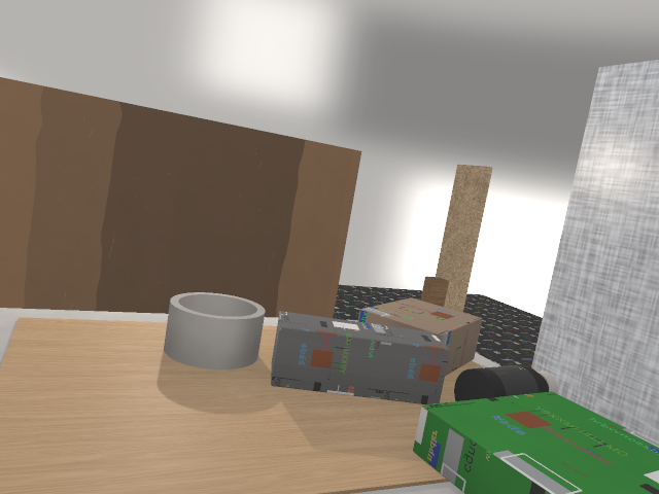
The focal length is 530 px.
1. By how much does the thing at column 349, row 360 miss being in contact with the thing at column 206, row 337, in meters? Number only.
0.015
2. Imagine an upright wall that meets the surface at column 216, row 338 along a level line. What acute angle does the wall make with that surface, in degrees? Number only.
0
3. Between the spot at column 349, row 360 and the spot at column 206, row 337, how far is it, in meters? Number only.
0.130
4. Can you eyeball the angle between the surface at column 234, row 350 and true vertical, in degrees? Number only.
0
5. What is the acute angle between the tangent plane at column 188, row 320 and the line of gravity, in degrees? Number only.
0
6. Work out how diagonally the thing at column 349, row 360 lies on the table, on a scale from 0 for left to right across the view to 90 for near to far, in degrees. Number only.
6
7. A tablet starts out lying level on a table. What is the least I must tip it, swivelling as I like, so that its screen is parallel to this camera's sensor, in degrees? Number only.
83
